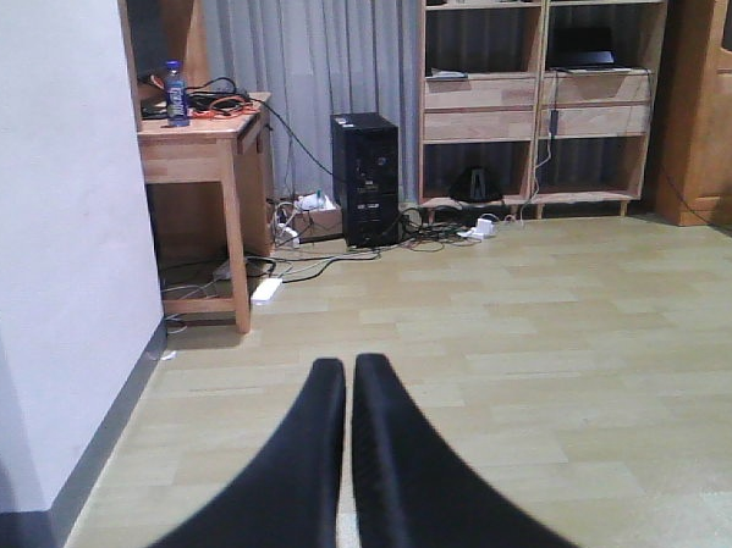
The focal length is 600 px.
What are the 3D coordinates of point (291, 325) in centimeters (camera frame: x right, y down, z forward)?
(-27.3, 18.9, 222.5)

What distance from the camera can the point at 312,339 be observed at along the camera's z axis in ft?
6.93

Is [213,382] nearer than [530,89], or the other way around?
[213,382]

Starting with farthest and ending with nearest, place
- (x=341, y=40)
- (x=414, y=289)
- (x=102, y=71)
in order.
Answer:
1. (x=341, y=40)
2. (x=414, y=289)
3. (x=102, y=71)

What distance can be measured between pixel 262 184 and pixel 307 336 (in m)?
0.91

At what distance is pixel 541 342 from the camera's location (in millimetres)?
2077

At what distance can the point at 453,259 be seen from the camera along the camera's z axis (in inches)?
111.07

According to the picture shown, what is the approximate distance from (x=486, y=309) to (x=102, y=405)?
4.558ft

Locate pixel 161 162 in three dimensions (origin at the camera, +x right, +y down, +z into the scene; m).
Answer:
(-0.660, -0.360, 1.934)

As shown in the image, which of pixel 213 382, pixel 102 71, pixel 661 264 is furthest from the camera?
pixel 661 264

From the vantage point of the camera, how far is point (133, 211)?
5.909 ft

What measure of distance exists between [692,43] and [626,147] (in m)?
0.62

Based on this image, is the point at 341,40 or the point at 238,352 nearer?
the point at 238,352

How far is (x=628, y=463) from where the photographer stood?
1.52 m

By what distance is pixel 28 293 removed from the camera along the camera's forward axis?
3.873ft

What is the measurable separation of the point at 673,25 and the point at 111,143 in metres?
2.80

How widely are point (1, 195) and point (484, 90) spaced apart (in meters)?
2.44

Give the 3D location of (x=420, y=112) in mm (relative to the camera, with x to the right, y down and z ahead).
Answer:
(281, -822, 3057)

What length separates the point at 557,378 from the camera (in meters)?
1.87

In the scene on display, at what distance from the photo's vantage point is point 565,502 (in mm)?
1405

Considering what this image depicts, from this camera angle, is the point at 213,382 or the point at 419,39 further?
the point at 419,39

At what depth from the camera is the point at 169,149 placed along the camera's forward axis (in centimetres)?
192.0

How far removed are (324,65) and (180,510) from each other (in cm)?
259.9
